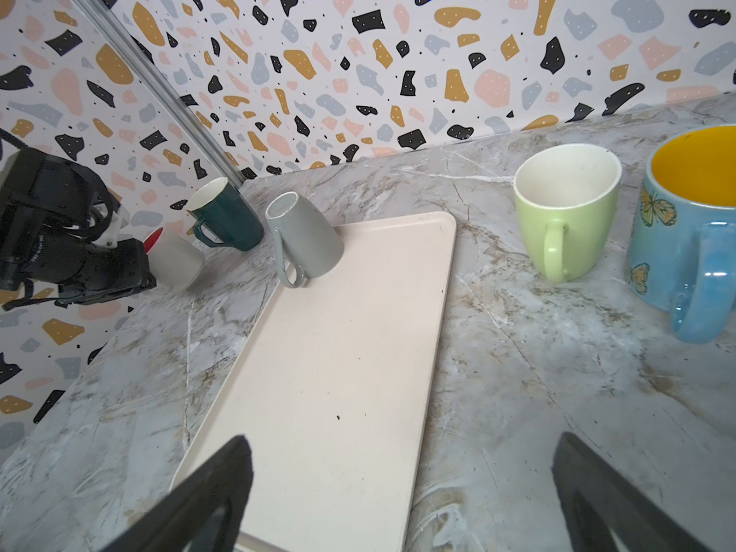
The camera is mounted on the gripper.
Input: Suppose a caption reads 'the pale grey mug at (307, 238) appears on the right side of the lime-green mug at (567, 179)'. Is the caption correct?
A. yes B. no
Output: B
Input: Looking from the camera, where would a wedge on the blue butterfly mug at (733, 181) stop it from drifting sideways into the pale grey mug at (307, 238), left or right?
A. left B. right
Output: A
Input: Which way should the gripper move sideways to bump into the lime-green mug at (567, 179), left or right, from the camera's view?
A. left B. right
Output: B
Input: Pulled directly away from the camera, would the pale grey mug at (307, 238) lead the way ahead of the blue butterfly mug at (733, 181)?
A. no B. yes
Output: B
